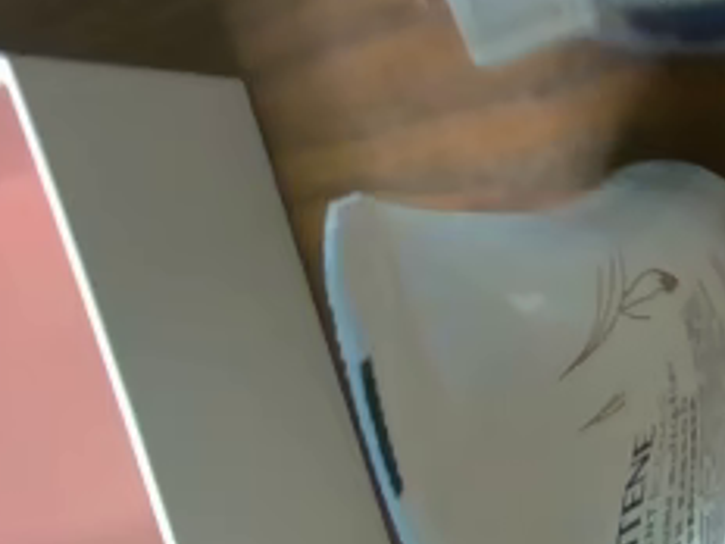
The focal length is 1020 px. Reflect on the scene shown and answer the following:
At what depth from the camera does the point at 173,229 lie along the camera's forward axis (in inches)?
9.64

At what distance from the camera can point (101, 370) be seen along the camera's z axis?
0.330 metres

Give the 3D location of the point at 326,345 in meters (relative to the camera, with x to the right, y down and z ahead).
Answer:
(-0.009, 0.021, 0.295)

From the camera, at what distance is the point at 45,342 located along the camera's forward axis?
1.107 feet

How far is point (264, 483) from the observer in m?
0.246

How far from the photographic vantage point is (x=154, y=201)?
242mm

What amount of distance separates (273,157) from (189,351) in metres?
0.080

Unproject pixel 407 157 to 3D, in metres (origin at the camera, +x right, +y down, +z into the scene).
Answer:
(0.013, -0.031, 0.281)

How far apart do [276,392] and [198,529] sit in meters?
0.051

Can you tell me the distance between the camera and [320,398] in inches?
11.11

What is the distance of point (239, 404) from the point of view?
246mm

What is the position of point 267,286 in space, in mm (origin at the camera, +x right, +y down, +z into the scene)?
(-23, 4, 274)

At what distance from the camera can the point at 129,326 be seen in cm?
22.1

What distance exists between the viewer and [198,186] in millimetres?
260
